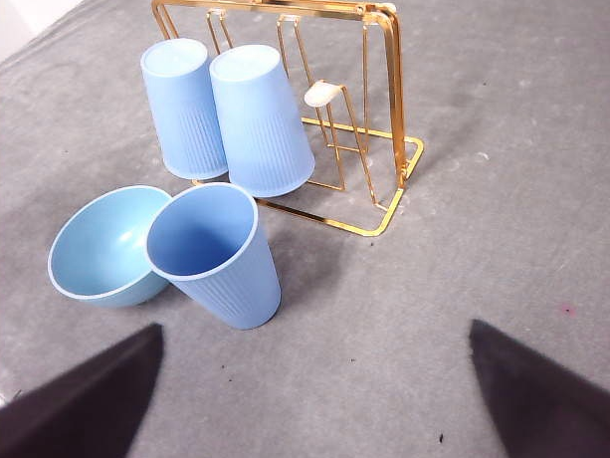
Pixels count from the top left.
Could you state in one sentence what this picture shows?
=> The picture shows blue cups, a light blue bowl and a gold-coloured wire rack on a grey surface, seen from between two dark gripper fingers.
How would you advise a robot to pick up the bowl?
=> It should grip the bowl gently by its rim and keep it level while lifting.
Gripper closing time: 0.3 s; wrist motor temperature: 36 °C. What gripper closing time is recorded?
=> The recorded gripper closing time is 0.3 s.
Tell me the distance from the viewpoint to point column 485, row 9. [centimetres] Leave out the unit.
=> 57.2
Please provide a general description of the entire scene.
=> Two blue cups hang upside down on a gold-coloured wire rack standing on a grey surface. A third blue cup and a light blue bowl rest beside the rack. Dark, blurred gripper fingers are visible at the lower corners of the image.
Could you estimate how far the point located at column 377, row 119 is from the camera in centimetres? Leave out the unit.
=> 49.6
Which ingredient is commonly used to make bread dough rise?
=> Yeast.
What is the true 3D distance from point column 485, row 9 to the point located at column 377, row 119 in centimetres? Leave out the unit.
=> 23.3
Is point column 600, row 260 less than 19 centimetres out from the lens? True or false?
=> false
